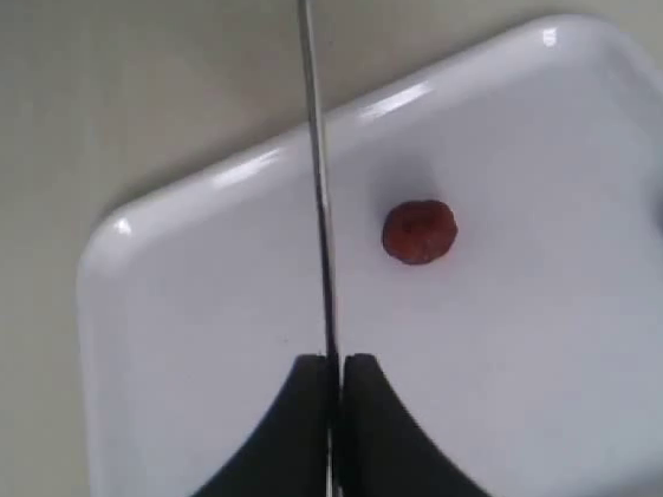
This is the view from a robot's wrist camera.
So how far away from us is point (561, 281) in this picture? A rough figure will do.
The camera is 21 cm from point (561, 281).

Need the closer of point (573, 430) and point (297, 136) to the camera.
Should be point (573, 430).

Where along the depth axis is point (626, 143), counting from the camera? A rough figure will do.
I'd say 22 cm.

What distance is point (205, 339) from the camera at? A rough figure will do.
The camera is 24 cm from point (205, 339).

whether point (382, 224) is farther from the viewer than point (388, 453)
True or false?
True

